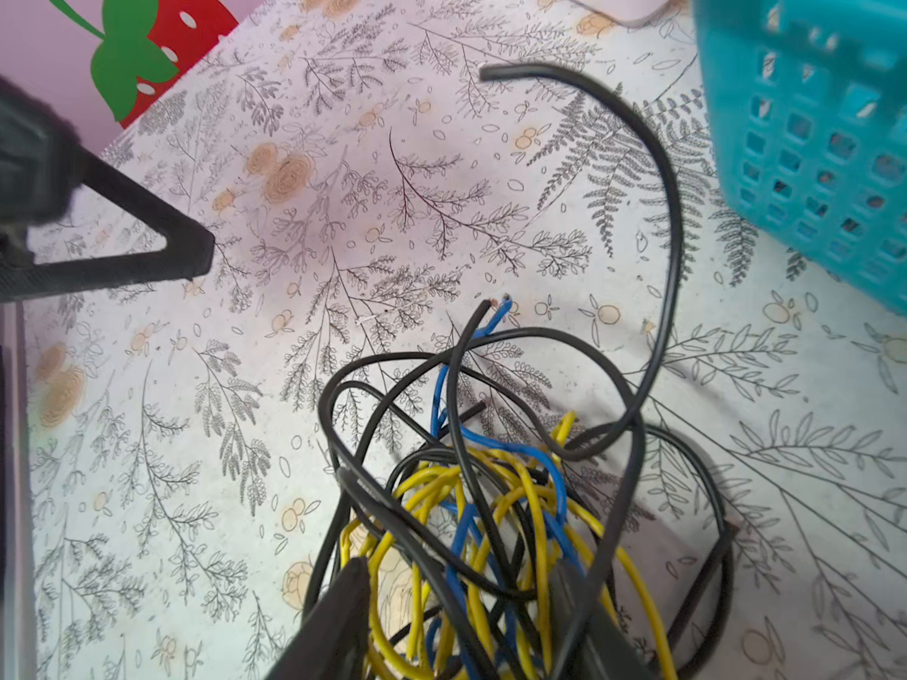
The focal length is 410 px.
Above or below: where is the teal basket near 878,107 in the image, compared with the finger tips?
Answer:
above
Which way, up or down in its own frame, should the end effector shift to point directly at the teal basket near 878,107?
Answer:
up
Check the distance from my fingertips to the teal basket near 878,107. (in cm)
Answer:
12.9
